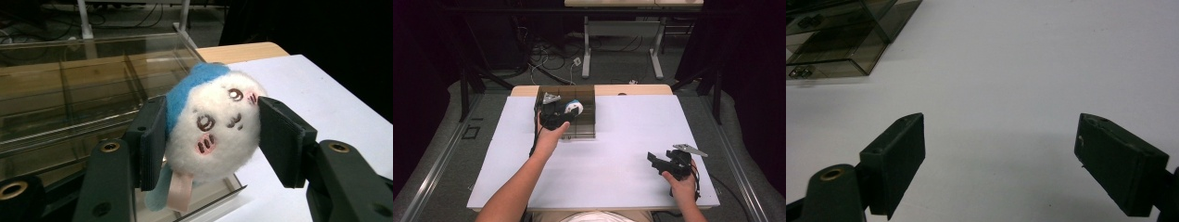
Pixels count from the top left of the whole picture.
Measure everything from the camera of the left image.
Depth reading at the round blue-and-white plush toy at (212, 125)? I need it in centimeters. Round it. Digits only.
9

Between the point at (144, 10) and the round blue-and-white plush toy at (212, 125), how far is it? I need it in centimeters. Round it. Digits only.
228

Measure the point at (257, 127) to the point at (258, 106), straight line. I need it in centimeters. Round it. Digits only.
1

